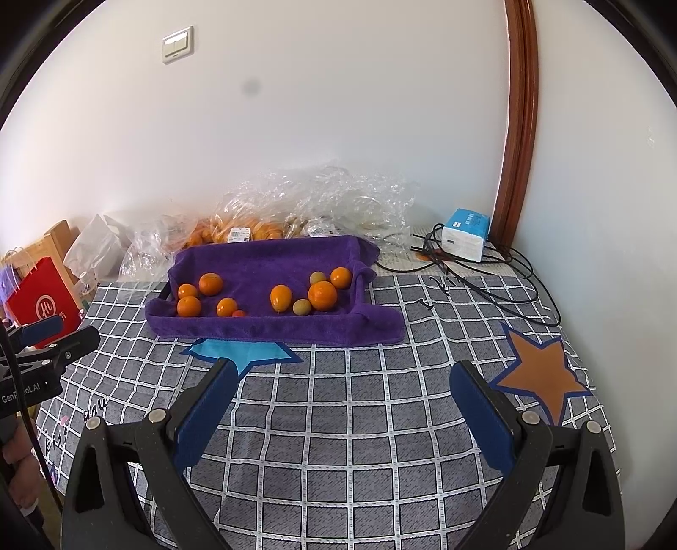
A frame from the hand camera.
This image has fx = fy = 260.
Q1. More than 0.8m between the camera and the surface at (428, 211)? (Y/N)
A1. N.

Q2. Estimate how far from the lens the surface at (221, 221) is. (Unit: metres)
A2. 0.532

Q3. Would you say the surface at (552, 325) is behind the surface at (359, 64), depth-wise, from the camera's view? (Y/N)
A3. N.

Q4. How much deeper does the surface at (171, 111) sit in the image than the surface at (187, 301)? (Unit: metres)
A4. 0.077

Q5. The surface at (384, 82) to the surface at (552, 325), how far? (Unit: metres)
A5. 0.576

